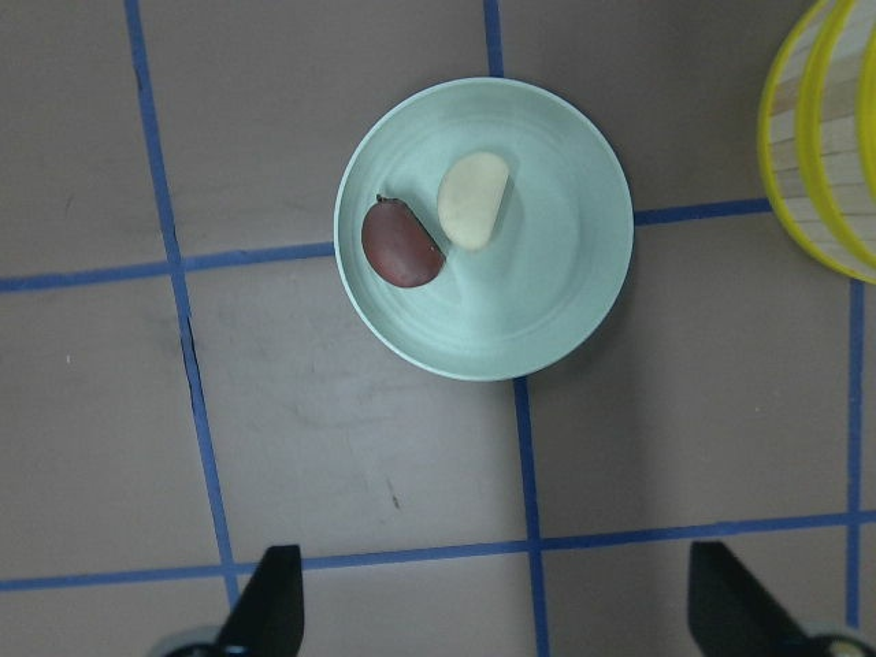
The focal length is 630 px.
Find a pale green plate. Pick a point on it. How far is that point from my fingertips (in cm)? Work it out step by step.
Where the fingertips would meet: at (490, 558), depth ≈ 16.0 cm
Pale green plate: at (509, 307), depth ≈ 45.1 cm
Ahead = object depth - fingertip depth = 45.1 - 16.0 = 29.1 cm
Right of the fingertips ≈ 3.5 cm
Down from the fingertips ≈ -7.3 cm
Total distance = √(ahead² + right² + down²) = √(29.1² + 3.5² + (-7.3)²) = 30.2 cm
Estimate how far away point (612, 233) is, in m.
0.425
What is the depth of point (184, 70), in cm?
43.2
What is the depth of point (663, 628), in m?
0.495
